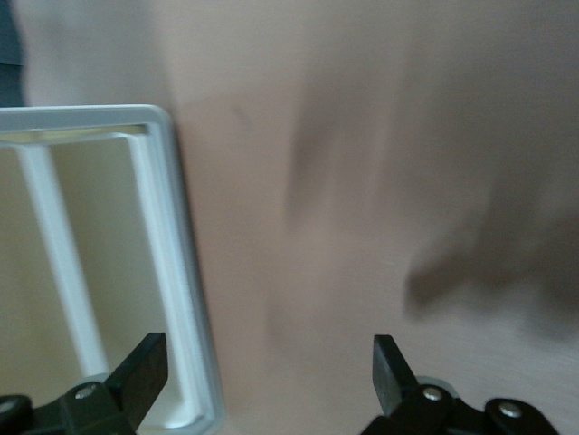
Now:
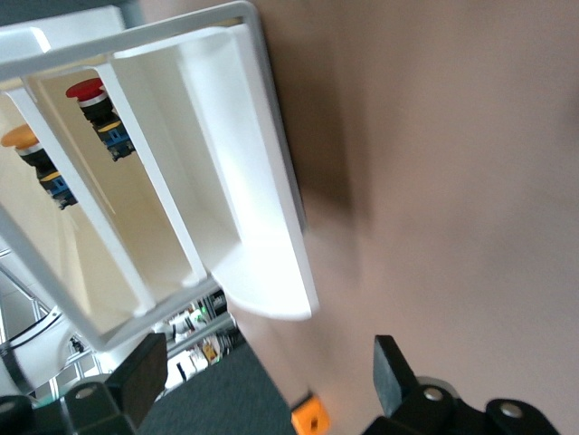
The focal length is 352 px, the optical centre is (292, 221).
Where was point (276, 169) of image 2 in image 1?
[183, 327]
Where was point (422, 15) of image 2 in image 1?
[431, 131]
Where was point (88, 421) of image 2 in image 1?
on the gripper
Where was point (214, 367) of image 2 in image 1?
out of view
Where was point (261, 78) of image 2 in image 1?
[169, 204]
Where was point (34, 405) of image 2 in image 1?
on the gripper
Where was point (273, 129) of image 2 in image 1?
[183, 271]
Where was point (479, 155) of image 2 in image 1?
[547, 348]
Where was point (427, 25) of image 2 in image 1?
[440, 145]
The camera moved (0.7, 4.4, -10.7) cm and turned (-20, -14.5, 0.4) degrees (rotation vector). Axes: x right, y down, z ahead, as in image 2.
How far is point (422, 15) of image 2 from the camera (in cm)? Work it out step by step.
Match in image 1: (431, 131)
Lens distortion: small
Corrected for the turn = (431, 131) rotated by (20, 14.5, -0.4) degrees = (590, -53)
Shift in x = 590 - 422 = 168 px
Pixels from centre = 590 - 292 = 298 px
Depth = (focal length * move right - pixels from centre * move ahead) / shift = (352 * 0.7 - 298 * (-10.7)) / 168 = (246.4 - (-3188.6)) / 168 = 3435 / 168 = 20.4 cm
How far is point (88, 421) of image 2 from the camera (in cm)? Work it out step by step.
Match in image 1: it moves with the camera, so can't triangulate
Depth by eye ~ 8.8 cm
